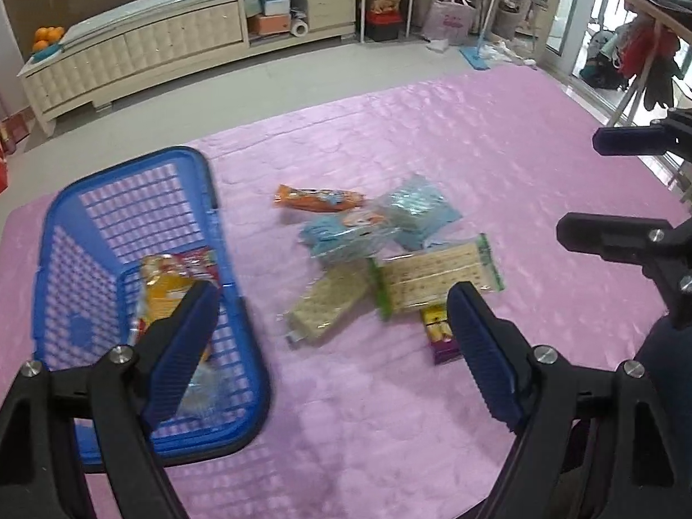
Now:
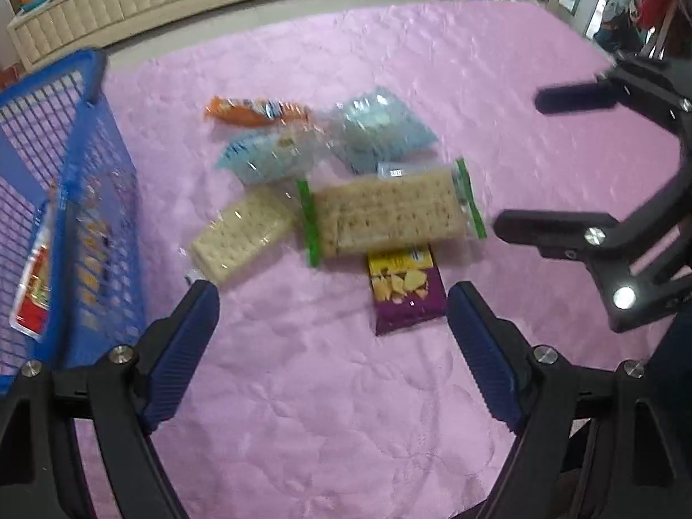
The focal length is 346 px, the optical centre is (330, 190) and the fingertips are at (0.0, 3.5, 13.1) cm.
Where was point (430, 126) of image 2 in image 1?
[456, 205]
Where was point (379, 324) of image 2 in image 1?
[437, 357]
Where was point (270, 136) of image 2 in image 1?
[351, 229]
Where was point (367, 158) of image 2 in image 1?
[414, 237]
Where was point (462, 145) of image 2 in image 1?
[480, 218]
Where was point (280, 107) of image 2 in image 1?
[341, 196]
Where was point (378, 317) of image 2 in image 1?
[435, 353]
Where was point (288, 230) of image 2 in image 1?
[363, 296]
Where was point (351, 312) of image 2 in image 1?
[415, 351]
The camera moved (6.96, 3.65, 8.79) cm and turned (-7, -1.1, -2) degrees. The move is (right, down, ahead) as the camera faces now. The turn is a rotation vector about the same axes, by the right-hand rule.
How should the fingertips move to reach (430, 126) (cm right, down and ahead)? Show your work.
Same point in image 1: (456, 205)
Lens distortion: too large to triangulate
Estimated depth ≈ 34.3 cm
Right of the camera ≈ 10.4 cm
Down from the camera ≈ -6.7 cm
Offset = (right, down, depth) − fingertips = (10.4, -6.7, 34.3) − (0.0, 3.5, 13.1) = (10.4, -10.2, 21.2) cm
Between the fingers? no
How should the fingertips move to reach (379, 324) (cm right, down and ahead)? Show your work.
Same point in image 1: (437, 357)
Lens distortion: too large to triangulate
Estimated depth ≈ 22.1 cm
Right of the camera ≈ 3.3 cm
Down from the camera ≈ 9.1 cm
Offset = (right, down, depth) − fingertips = (3.3, 9.1, 22.1) − (0.0, 3.5, 13.1) = (3.3, 5.6, 9.0) cm
Between the fingers? no
